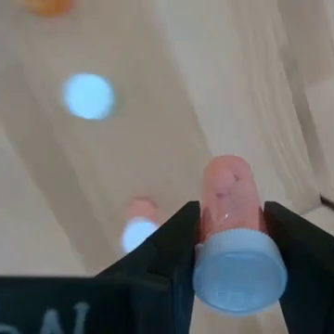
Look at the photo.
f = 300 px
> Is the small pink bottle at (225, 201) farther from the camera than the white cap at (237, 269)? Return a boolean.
True
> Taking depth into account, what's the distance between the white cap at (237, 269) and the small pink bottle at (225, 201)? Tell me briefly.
About 2.9 cm apart.
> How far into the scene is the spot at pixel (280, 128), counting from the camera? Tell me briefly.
The depth is 25.9 cm.
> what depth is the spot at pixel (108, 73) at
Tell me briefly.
23.7 cm from the camera.
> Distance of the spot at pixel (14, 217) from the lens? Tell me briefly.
I'd say 29.9 cm.
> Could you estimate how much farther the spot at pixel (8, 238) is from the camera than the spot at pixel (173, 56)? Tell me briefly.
Looks like 6.4 cm.
